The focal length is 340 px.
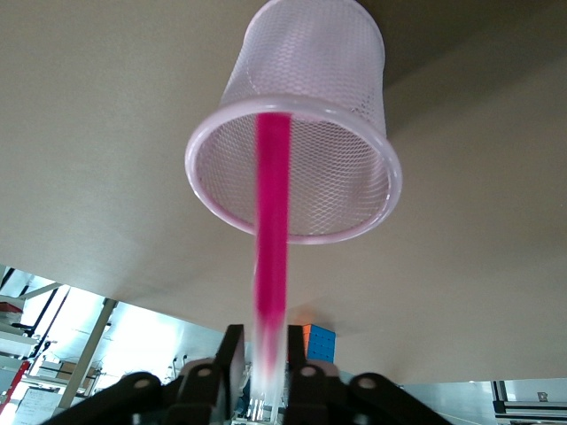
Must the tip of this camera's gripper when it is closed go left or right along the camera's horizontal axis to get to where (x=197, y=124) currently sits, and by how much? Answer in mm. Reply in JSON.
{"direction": "left", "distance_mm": 54}

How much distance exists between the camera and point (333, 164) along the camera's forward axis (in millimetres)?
173

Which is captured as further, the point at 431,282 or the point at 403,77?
the point at 431,282

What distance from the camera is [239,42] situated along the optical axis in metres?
0.190

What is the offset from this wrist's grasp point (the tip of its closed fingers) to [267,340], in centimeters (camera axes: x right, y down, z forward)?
(0.3, -1.2, -2.5)

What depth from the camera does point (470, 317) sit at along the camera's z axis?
1.597 feet

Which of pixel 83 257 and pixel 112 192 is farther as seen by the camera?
pixel 83 257

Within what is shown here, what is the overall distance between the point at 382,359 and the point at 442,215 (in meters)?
0.575

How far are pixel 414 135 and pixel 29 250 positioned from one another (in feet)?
1.754

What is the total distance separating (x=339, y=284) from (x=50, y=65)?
0.370m

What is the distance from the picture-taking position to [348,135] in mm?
167

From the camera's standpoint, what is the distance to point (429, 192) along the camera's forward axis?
275mm

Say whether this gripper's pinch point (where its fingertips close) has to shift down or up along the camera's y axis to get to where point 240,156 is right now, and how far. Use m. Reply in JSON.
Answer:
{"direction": "up", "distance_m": 0.091}

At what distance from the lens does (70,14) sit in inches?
7.44

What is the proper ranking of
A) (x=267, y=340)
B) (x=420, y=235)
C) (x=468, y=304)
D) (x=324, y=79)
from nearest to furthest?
(x=324, y=79), (x=267, y=340), (x=420, y=235), (x=468, y=304)

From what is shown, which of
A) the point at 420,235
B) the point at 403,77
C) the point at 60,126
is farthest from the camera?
the point at 420,235

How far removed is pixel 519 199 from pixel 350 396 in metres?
0.239

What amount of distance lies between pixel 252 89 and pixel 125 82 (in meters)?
0.144

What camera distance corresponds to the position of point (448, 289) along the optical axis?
16.54 inches

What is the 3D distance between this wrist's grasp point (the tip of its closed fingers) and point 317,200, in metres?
0.076

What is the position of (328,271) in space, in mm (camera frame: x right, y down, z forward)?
(51, 67, 420)

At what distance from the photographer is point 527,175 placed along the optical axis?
24.6 cm

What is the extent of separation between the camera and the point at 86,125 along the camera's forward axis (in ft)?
0.853

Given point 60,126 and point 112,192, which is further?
point 112,192

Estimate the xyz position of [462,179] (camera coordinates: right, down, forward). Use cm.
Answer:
(13.3, -2.8, 25.8)

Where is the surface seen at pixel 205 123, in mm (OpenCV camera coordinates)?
(-28, -33, 120)

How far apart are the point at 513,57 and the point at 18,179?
417 millimetres
